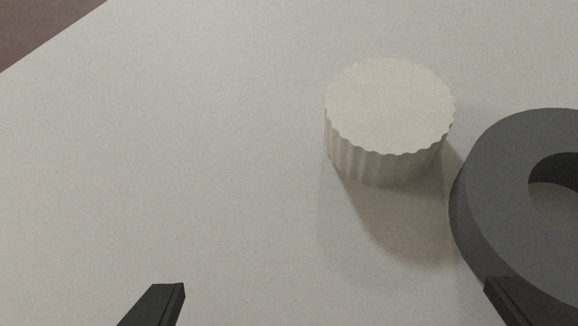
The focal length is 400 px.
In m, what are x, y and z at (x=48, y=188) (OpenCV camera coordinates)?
(-0.093, 0.010, 0.154)

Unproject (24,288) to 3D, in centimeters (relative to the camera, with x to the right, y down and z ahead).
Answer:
(-8.8, 4.2, 13.4)

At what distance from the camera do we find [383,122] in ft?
0.437

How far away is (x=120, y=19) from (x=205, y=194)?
0.118 metres

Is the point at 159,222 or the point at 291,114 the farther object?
the point at 291,114

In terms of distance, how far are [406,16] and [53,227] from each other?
0.177m

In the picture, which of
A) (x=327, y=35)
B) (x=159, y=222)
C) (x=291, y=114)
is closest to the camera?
(x=159, y=222)

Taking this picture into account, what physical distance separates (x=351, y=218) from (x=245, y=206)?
0.125ft

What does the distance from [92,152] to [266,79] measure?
0.256ft

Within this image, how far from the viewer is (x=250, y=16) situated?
0.662ft

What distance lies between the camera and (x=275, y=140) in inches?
6.27

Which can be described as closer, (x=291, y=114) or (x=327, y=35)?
(x=291, y=114)

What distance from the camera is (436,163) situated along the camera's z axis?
0.486 ft

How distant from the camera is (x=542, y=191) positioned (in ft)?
0.456

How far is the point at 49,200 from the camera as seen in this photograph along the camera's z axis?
0.152 m

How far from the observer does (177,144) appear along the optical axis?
162mm

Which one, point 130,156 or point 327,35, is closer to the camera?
point 130,156

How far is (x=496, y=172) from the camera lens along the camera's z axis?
12.3 cm

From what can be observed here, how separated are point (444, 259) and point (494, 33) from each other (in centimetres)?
11.4

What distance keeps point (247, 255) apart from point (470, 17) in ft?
0.499

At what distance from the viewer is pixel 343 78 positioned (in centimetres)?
14.5

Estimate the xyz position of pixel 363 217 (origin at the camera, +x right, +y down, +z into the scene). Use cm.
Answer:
(2.6, 1.9, 13.9)

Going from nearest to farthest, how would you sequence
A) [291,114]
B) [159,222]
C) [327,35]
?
[159,222] → [291,114] → [327,35]
